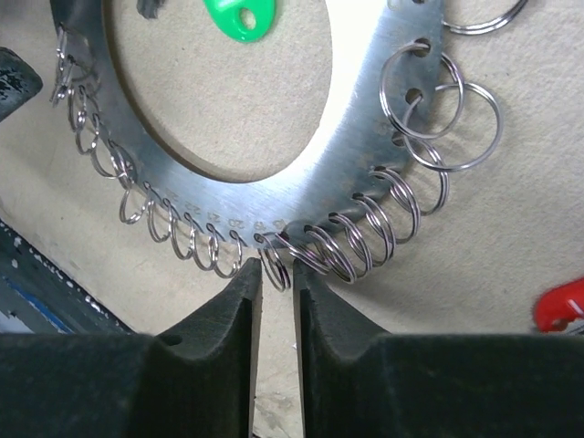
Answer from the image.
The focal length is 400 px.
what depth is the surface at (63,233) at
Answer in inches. 9.3
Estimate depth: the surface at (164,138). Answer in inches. 6.1
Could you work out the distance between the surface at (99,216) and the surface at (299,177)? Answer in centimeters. 13.0
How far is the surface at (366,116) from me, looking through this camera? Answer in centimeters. 11.1
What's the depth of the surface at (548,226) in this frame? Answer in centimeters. 10.3
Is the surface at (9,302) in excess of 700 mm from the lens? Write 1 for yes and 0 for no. 0
